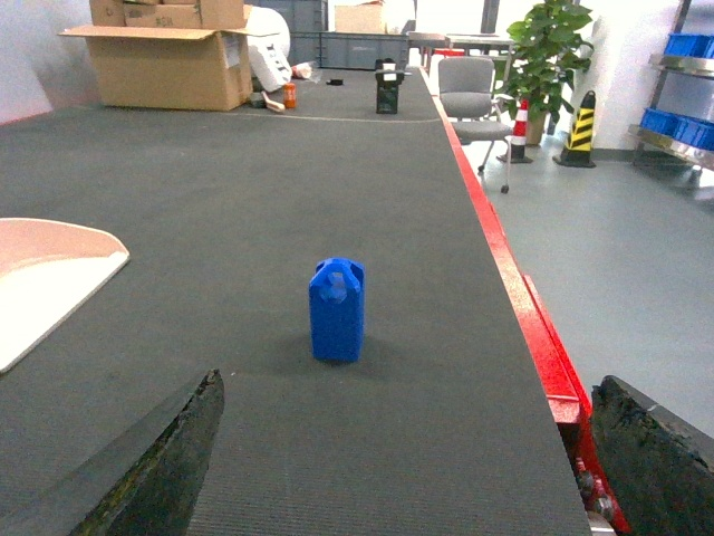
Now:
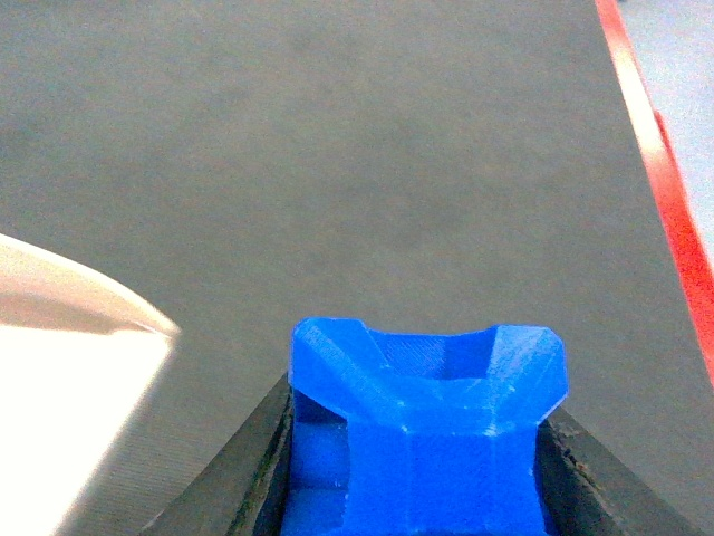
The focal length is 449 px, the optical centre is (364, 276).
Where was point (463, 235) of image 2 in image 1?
[361, 248]
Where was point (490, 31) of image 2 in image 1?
[388, 168]
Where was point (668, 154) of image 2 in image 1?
[492, 216]
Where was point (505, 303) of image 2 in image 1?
[385, 274]
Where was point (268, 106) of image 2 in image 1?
[232, 196]
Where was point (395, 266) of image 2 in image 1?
[315, 261]
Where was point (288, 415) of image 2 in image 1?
on the gripper
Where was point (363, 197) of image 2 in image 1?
[295, 234]
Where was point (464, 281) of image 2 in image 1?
hidden
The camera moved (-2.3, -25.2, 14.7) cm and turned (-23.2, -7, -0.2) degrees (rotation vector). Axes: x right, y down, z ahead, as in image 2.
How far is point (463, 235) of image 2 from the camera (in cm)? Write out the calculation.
In image 1: (361, 248)
Lens distortion: small
Without the rotation = (361, 248) rotated by (23.2, 7, 0.2) degrees = (420, 48)
Disparity in y = 48 - 235 = -187 px
Pixels from centre = 48 - 276 = -228 px
Depth = (focal length × move down - pixels from centre × move ahead) / disparity = (449 × (-25.2) - (-228) × 14.7) / (-187) = (-11314.8 - (-3351.6)) / (-187) = -7963.2 / (-187) = 42.6 cm
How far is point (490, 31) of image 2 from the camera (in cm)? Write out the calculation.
In image 1: (388, 168)
Lens distortion: small
Without the rotation = (388, 168) rotated by (23.2, 7, 0.2) degrees = (457, -63)
Disparity in y = -63 - 31 = -94 px
Pixels from centre = -63 - 276 = -339 px
Depth = (focal length × move down - pixels from centre × move ahead) / disparity = (449 × (-25.2) - (-339) × 14.7) / (-94) = (-11314.8 - (-4983.3)) / (-94) = -6331.5 / (-94) = 67.4 cm
